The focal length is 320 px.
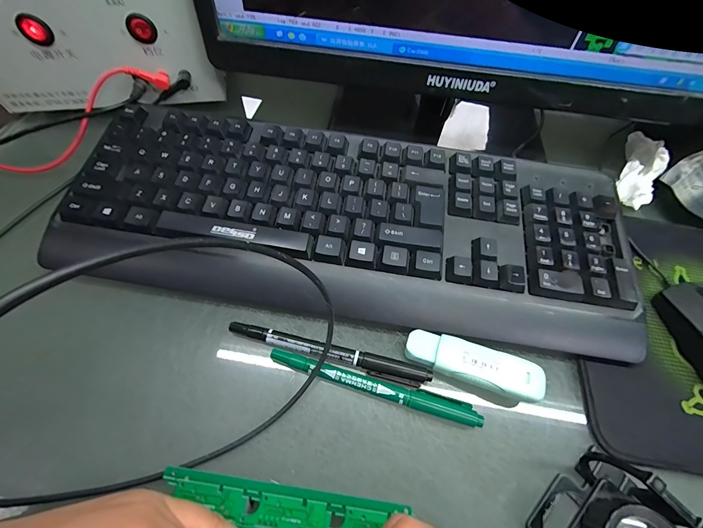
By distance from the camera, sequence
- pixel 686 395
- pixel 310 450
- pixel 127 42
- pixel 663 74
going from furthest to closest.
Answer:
pixel 127 42 > pixel 663 74 > pixel 686 395 > pixel 310 450

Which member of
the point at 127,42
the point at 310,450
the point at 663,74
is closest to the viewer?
the point at 310,450

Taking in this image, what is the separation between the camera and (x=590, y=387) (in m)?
0.22

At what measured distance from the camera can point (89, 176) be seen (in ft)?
0.80

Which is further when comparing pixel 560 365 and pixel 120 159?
pixel 120 159

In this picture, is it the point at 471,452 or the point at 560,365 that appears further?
the point at 560,365

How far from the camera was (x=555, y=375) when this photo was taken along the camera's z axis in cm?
22.3

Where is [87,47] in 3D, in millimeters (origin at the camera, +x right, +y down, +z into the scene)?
(-229, -187, 274)

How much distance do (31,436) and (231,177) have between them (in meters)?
0.21

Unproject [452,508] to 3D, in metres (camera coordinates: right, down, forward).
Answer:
(0.058, 0.140, 0.180)

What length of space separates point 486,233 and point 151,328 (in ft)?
0.85

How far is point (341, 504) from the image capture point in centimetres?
16.1

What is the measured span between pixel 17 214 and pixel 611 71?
48.4 cm

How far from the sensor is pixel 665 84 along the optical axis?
0.26 meters

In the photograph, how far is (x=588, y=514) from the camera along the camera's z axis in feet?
0.50

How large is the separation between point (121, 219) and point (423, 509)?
0.27 meters

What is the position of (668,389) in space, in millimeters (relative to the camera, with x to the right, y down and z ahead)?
(221, 88, 220)

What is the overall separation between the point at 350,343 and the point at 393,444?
0.07 meters

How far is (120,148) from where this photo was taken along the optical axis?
0.25 m

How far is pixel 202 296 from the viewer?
0.764 feet

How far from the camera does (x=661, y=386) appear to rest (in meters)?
0.22

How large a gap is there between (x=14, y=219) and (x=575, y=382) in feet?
1.45

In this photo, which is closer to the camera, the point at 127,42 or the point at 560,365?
the point at 560,365
